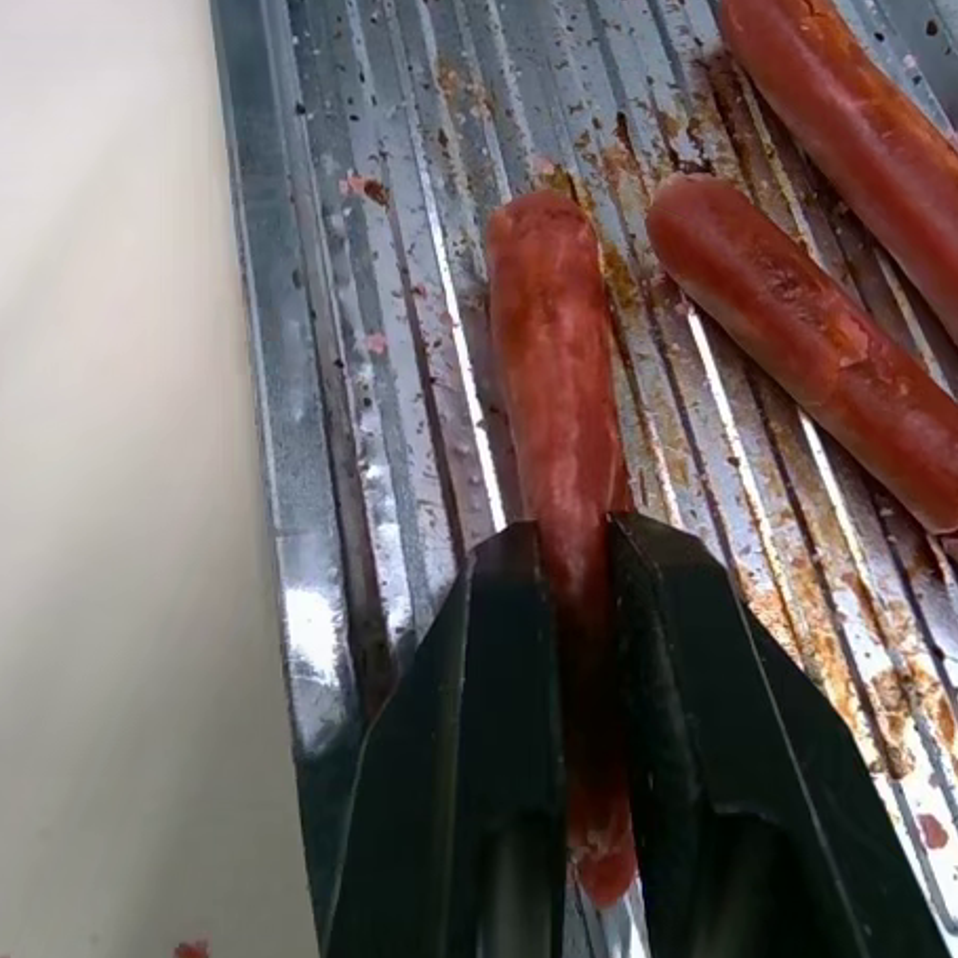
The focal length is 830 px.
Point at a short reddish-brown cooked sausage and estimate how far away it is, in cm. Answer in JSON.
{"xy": [552, 312], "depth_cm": 10.3}
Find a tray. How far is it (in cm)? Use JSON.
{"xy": [396, 102], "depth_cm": 13.8}
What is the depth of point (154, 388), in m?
0.126
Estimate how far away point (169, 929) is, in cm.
10.5
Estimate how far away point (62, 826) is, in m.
0.109
